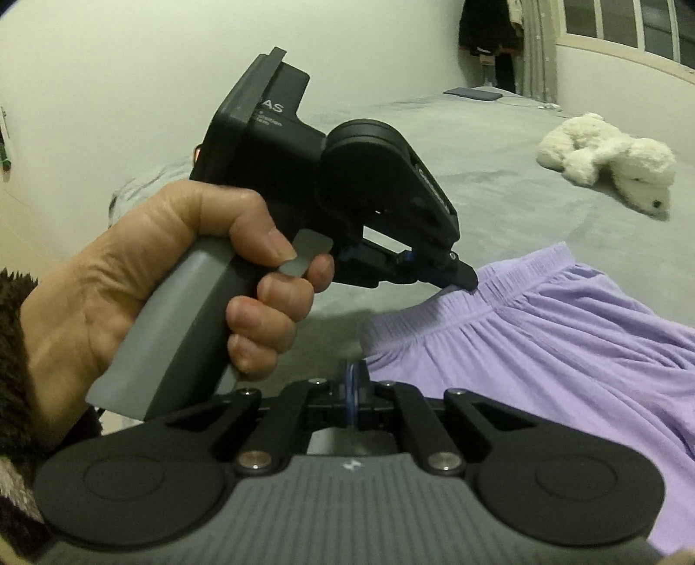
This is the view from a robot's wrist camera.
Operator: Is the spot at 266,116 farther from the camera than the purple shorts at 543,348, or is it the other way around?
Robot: The purple shorts at 543,348
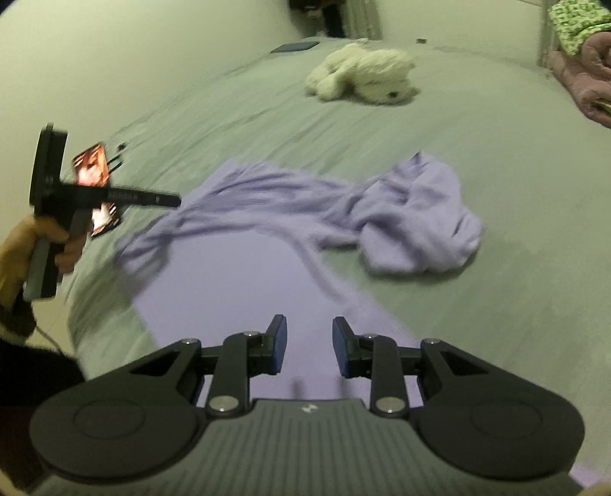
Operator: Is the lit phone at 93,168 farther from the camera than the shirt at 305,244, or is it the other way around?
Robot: The lit phone
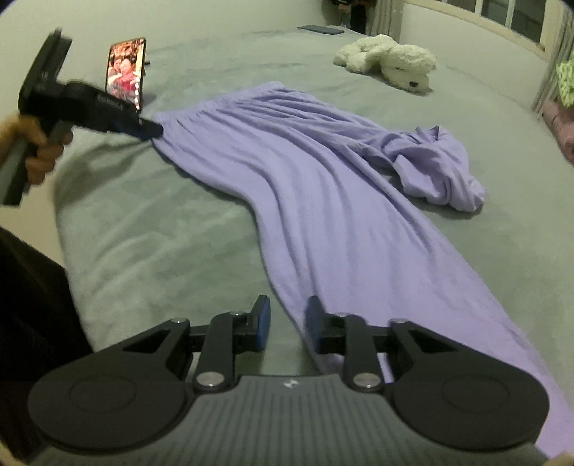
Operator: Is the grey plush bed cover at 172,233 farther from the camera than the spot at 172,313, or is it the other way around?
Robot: The grey plush bed cover at 172,233
